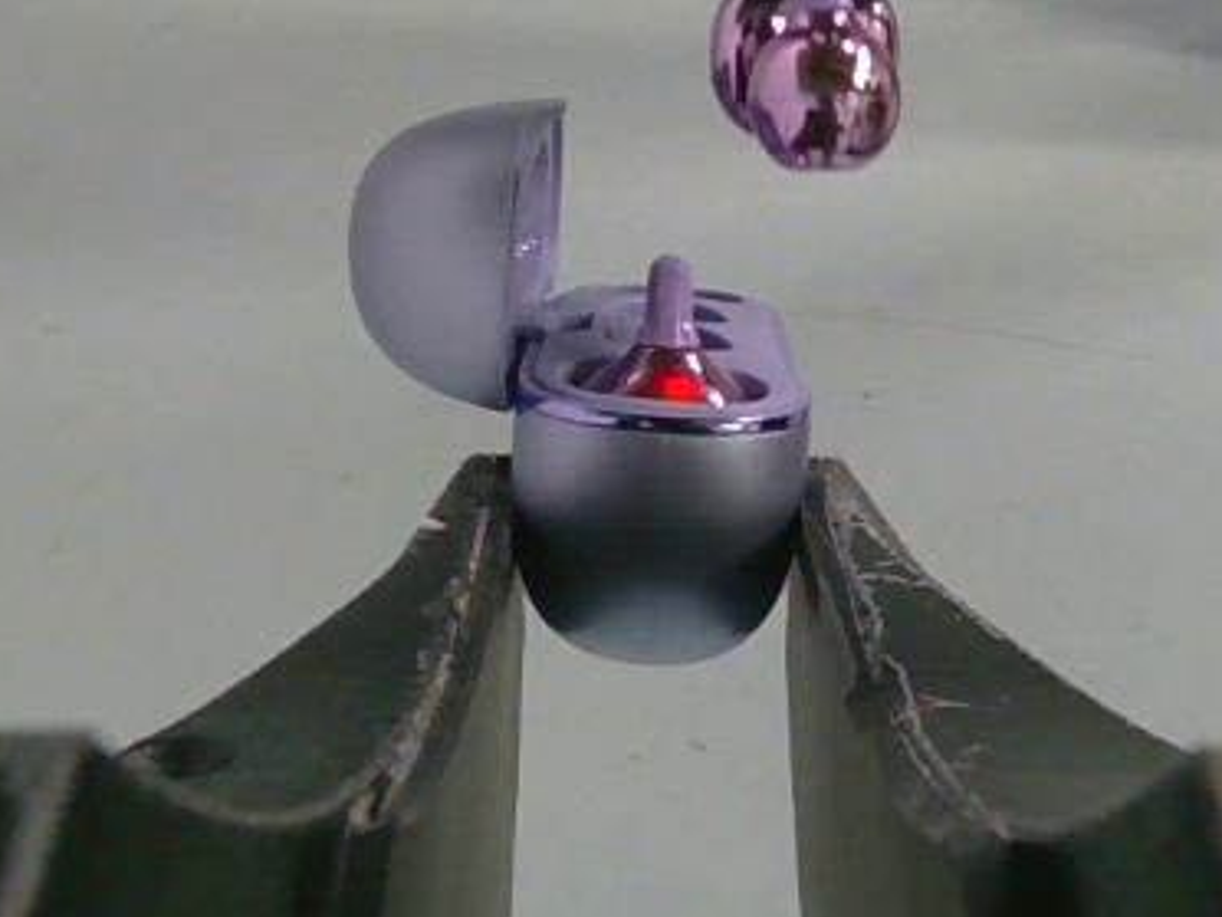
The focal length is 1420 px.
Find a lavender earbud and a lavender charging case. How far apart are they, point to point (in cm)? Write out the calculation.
Lavender earbud: pixel (809, 47), depth ≈ 11.7 cm
Lavender charging case: pixel (655, 484), depth ≈ 12.0 cm
Offset across the image ≈ 3.9 cm
Depth offset = 12.0 - 11.7 = 0.3 cm
Total distance = √(offset across the image² + depth offset²) = √(3.9² + 0.3²) = 3.9 cm
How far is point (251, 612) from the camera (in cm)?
42.3
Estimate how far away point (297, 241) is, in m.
0.508
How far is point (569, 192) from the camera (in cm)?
51.5
